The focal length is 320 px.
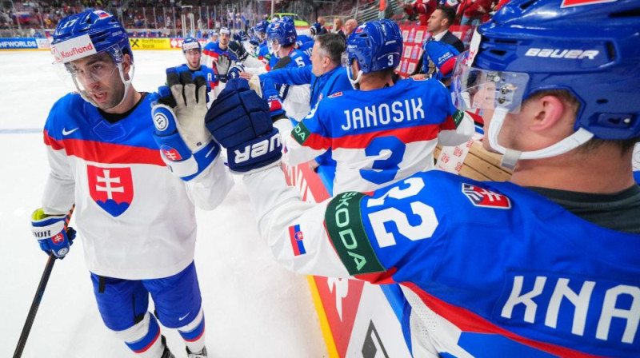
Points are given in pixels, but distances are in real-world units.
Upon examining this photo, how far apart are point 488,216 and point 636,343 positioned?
32 cm

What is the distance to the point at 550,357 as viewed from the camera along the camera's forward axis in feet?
1.94

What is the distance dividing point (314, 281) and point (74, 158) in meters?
1.65

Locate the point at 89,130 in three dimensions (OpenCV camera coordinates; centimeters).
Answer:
(-95, -20, 130)

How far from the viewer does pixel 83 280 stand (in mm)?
2385

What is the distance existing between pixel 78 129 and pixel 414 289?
1.40 m

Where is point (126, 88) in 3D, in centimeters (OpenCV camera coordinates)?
(-83, -39, 135)

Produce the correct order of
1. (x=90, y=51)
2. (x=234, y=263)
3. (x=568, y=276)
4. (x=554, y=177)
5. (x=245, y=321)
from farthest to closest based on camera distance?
1. (x=234, y=263)
2. (x=245, y=321)
3. (x=90, y=51)
4. (x=554, y=177)
5. (x=568, y=276)

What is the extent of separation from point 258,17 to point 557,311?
82.0 ft

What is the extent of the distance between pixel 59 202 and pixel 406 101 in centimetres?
178

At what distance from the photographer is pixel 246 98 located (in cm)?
87

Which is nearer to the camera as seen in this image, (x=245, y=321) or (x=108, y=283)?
(x=108, y=283)

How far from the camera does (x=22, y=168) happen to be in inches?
154

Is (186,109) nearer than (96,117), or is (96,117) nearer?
(186,109)

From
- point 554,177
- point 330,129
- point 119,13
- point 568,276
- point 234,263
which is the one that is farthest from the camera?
point 119,13

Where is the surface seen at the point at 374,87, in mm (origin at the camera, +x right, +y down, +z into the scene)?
(323, -540, 1860)

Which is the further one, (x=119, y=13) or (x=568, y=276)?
(x=119, y=13)

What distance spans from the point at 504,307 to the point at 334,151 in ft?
4.41

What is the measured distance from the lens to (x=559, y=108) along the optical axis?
60 centimetres

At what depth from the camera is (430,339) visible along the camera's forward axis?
2.61 ft

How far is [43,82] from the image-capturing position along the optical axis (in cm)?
817

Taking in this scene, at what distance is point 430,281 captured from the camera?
62cm

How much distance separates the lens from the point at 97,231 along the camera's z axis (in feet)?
4.51
